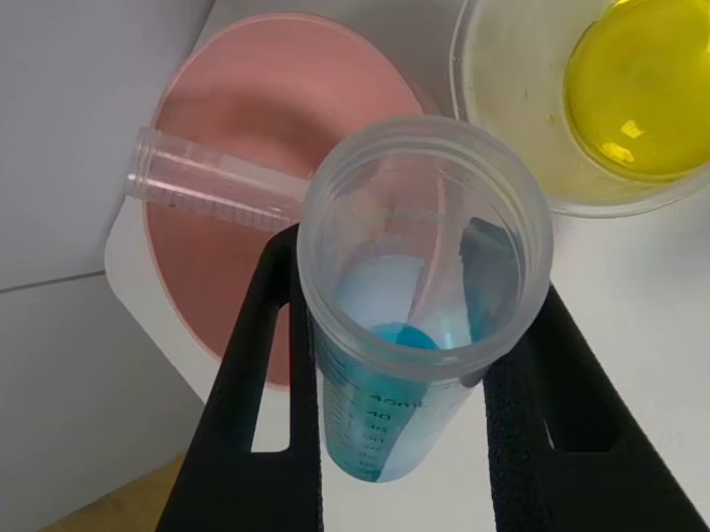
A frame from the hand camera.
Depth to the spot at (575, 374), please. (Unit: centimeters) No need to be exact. 9 cm.
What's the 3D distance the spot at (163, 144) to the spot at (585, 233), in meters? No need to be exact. 0.18 m.
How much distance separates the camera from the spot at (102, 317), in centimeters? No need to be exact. 51 cm.
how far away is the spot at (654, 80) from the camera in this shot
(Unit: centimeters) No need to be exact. 25 cm.
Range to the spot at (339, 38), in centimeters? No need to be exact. 24 cm.
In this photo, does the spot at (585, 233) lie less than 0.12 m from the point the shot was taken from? No.
